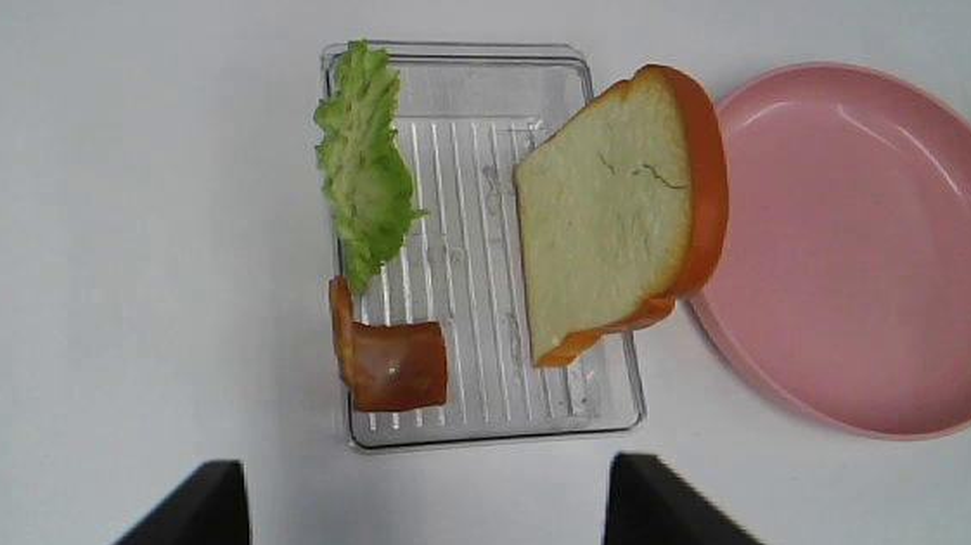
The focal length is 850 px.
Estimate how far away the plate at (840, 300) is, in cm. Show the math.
Actual size ≈ 20.0 cm
Edges: (836, 64), (836, 424)
Size in pixels = 424 - 64 = 360 px
Depth = focal length × actual size / size in pixels = 850 × 20.0 / 360 = 47.2 cm
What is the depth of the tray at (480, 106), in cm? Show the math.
Actual size ≈ 19.2 cm
Edges: (495, 45), (495, 438)
Size in pixels = 438 - 45 = 393 px
Depth = focal length × actual size / size in pixels = 850 × 19.2 / 393 = 41.5 cm
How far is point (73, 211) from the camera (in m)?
0.41
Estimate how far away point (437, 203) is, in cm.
44.2
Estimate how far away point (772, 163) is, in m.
0.48
